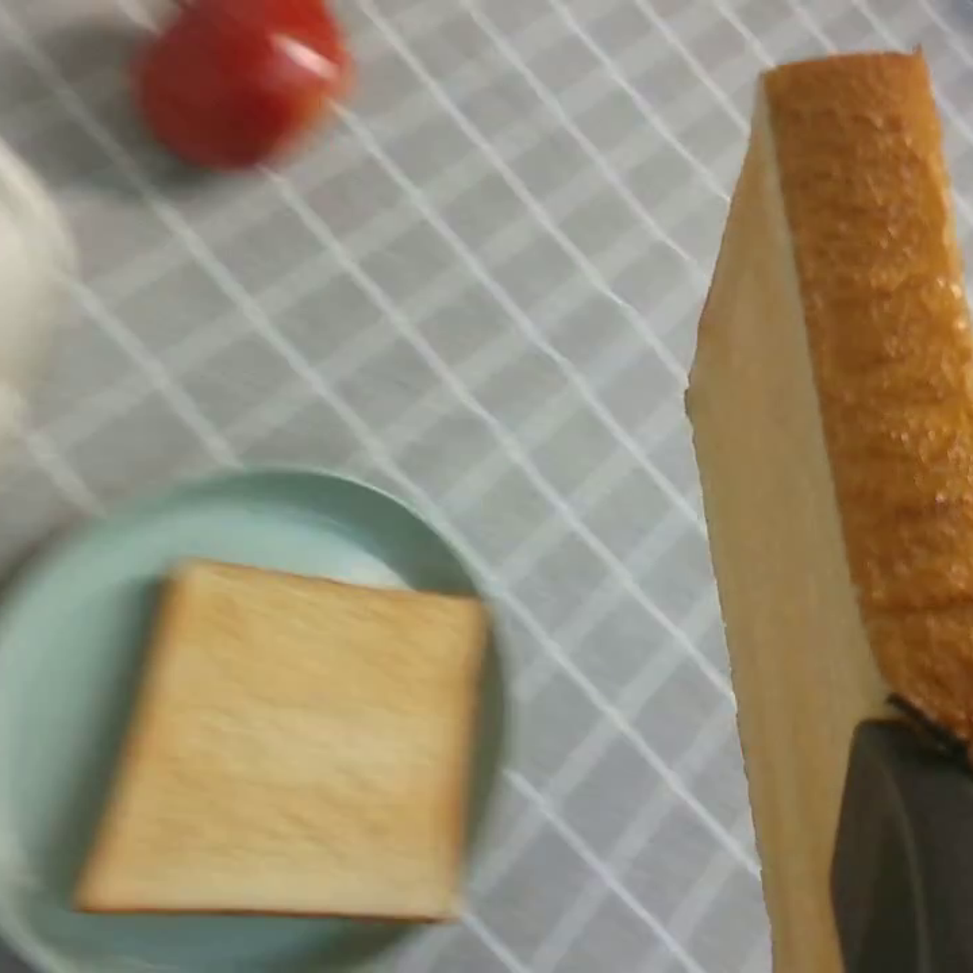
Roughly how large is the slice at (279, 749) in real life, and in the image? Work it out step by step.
True size ≈ 11.3 cm
Endpoints: (130, 734), (467, 769)
Apparent size = √((467 − 130)² + (769 − 734)²) = 339 px
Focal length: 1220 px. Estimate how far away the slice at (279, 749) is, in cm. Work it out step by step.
Depth = focal length × true size ÷ apparent size = 1220 × 11.3 ÷ 339 = 40.7 cm
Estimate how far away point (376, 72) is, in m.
0.572
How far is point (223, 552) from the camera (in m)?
0.445
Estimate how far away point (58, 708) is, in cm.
41.1
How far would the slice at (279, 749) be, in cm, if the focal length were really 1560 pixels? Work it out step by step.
Depth = focal length × true size ÷ apparent size = 1560 × 11.3 ÷ 339 = 52.0 cm
